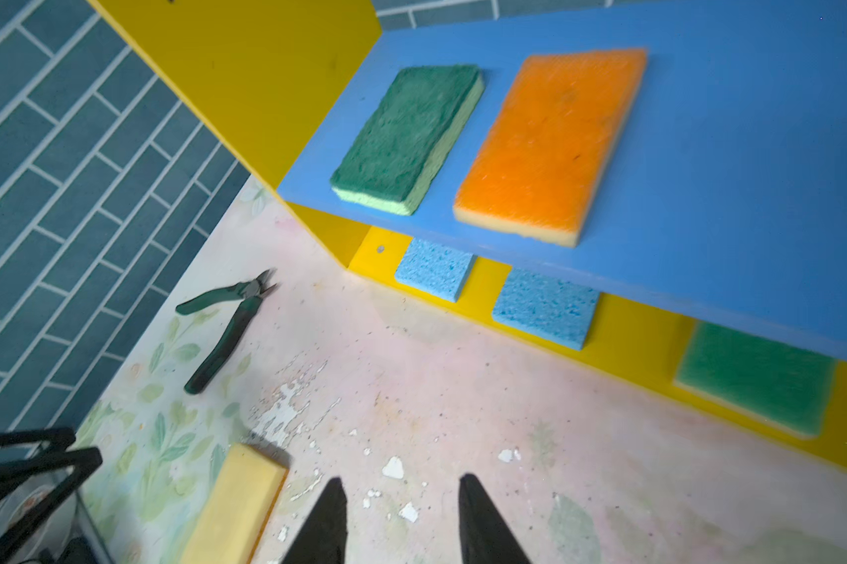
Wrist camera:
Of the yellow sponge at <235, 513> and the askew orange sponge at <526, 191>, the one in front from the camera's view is the askew orange sponge.
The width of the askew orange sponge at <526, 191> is 68 mm.
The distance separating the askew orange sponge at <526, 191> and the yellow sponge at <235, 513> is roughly 373 mm.
